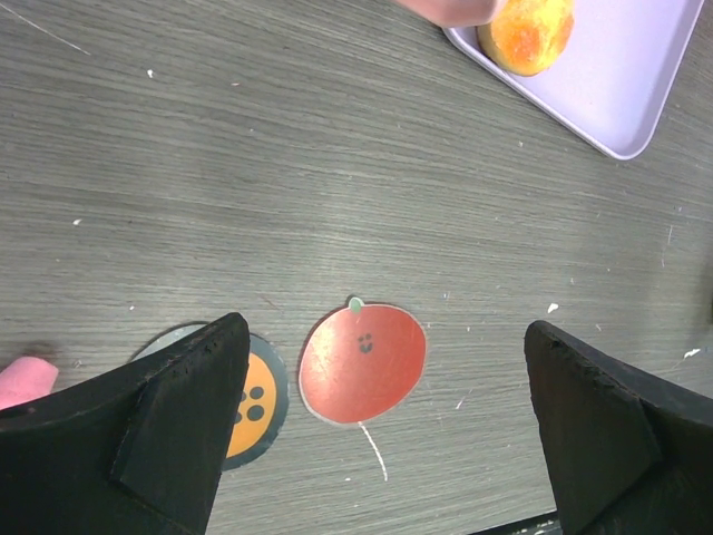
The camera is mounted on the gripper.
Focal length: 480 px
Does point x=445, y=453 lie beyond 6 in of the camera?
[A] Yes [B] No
A
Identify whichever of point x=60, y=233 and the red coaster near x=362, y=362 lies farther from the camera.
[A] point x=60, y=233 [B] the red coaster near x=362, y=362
B
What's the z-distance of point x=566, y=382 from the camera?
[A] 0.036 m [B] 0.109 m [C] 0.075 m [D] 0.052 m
B
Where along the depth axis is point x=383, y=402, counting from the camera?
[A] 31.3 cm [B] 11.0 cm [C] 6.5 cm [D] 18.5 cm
A
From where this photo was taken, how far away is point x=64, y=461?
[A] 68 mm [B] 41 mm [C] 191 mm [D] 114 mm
A
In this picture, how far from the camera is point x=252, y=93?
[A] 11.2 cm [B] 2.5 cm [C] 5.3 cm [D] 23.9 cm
D
